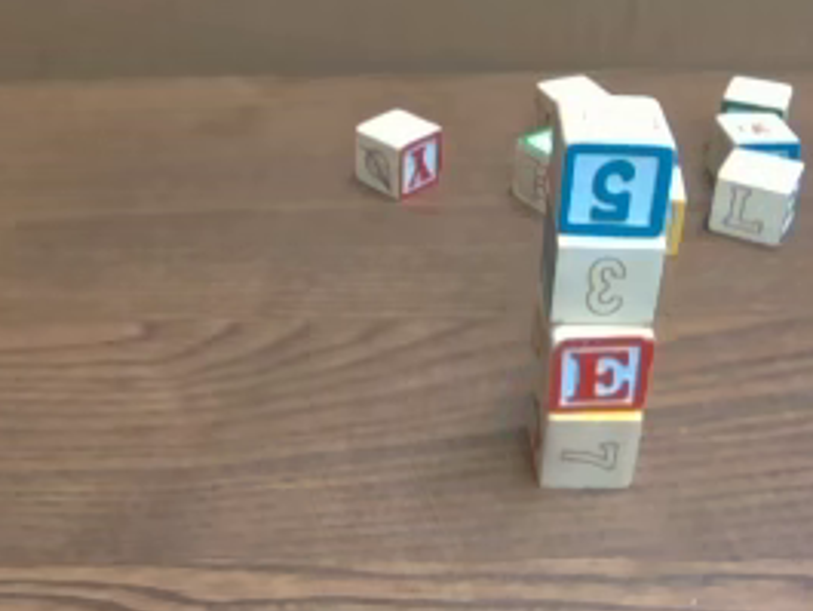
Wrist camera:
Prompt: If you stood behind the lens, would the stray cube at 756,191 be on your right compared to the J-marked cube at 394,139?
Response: yes

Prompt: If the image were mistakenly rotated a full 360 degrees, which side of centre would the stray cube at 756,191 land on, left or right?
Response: right

